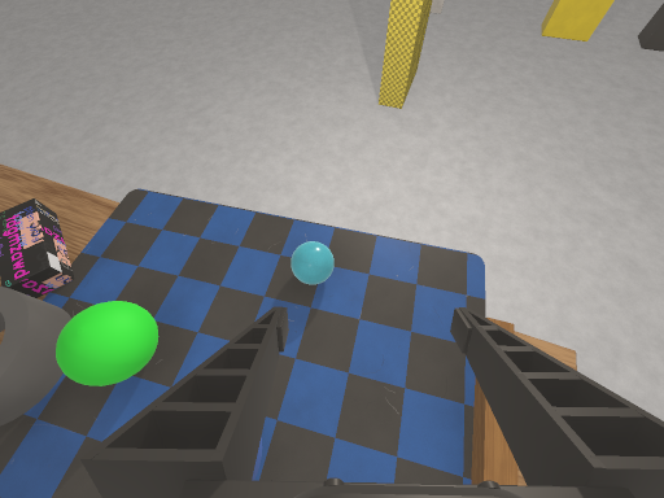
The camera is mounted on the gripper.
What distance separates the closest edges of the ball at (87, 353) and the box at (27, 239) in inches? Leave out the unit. 3.3
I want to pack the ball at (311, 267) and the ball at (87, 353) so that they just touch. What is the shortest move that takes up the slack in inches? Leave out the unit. 5.0
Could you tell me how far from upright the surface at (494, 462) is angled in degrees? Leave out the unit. 90
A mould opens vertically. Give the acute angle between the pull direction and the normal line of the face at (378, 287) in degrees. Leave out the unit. 0
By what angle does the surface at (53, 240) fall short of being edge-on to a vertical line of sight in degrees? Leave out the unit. 0
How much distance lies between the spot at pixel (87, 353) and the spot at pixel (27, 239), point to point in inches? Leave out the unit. 7.4
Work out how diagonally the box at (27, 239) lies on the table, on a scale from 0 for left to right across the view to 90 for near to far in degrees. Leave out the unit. 54
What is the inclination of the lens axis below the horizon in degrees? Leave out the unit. 60
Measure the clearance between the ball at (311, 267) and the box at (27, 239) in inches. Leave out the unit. 9.3
